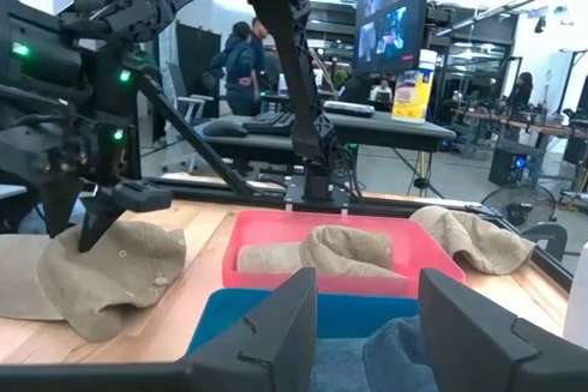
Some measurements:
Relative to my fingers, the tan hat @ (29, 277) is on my left.
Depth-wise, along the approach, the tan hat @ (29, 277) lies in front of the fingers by 25.3cm.
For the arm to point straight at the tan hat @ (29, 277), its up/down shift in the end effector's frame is 14.1cm down.
